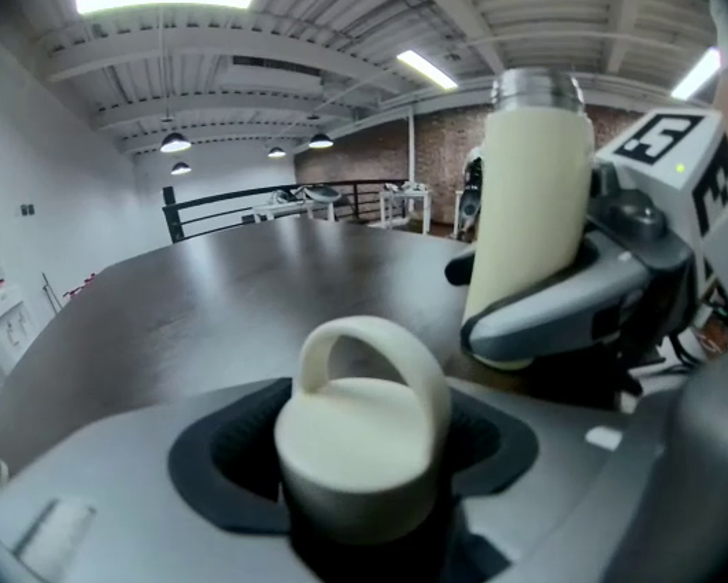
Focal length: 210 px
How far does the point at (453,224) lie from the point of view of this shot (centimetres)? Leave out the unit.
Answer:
374.3
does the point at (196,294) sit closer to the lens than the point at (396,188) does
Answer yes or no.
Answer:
Yes.
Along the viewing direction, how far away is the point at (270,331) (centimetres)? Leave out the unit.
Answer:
16.4
